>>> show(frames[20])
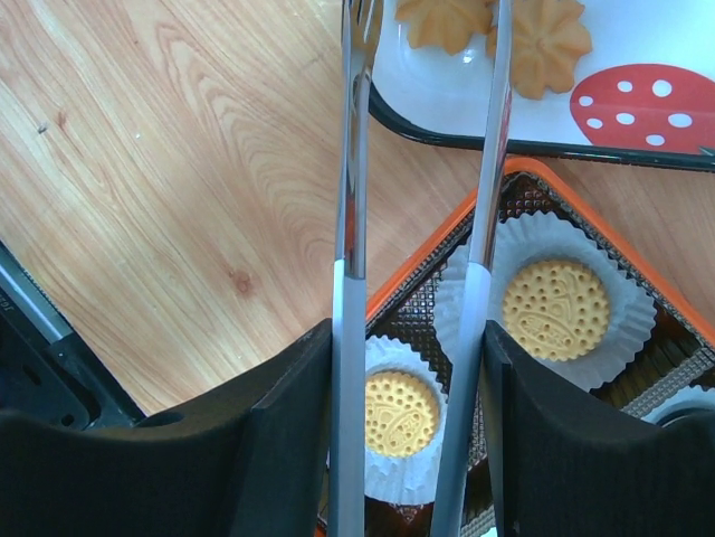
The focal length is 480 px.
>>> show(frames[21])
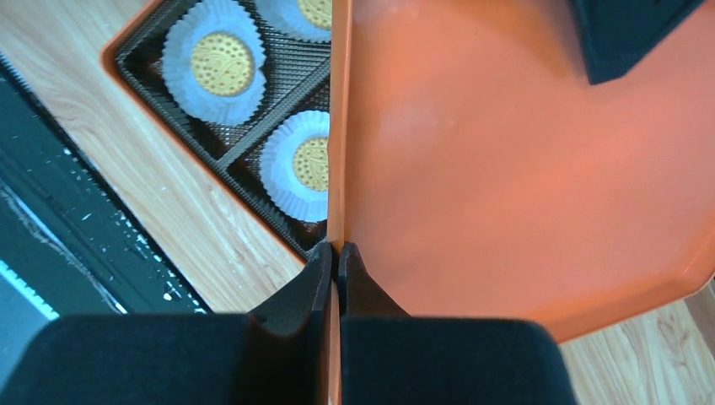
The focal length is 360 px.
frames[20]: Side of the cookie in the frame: right.
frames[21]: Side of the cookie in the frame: left.
